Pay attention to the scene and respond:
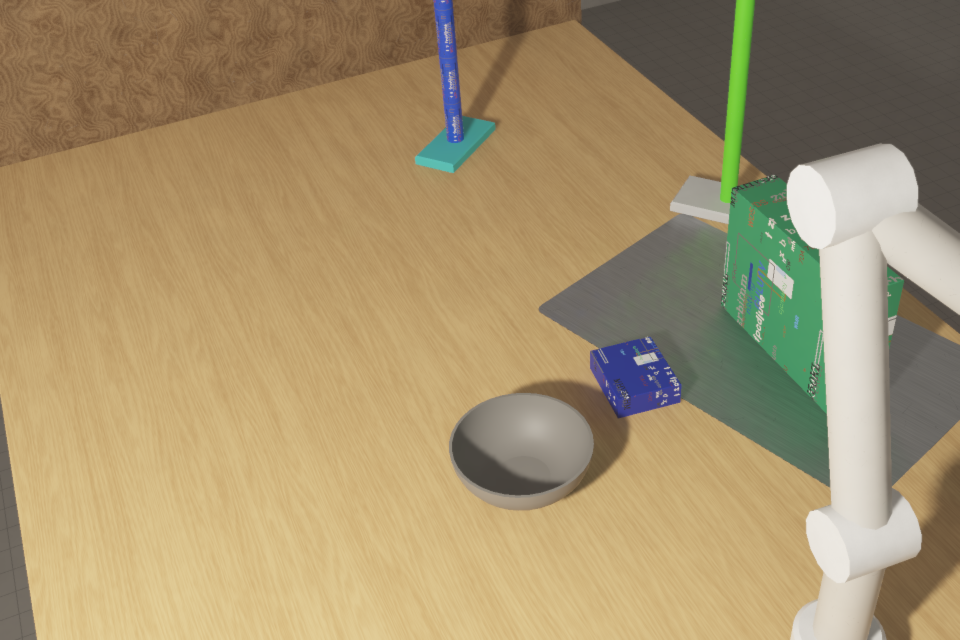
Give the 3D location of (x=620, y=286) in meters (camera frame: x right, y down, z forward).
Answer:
(0.167, -0.040, 1.345)

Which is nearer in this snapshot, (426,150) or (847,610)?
(847,610)

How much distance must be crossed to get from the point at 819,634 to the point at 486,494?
1.025 feet

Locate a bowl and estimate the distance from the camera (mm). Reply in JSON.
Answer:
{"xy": [521, 450], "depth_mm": 1144}

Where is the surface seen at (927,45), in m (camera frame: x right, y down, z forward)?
(1.436, -0.881, 3.640)

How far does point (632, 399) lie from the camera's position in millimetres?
1163

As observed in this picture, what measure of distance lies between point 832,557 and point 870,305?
0.669 feet

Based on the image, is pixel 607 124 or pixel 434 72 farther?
pixel 434 72

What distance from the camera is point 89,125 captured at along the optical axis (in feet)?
5.49

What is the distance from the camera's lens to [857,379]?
771 millimetres

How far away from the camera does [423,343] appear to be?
4.230ft

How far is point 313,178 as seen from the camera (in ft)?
5.17

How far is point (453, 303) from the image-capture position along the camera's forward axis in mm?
1342

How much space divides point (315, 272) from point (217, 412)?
0.836 ft

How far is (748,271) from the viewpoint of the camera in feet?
4.01

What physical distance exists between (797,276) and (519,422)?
31.5 centimetres

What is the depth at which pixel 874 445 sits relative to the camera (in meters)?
0.79

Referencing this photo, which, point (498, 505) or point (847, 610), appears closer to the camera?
point (847, 610)
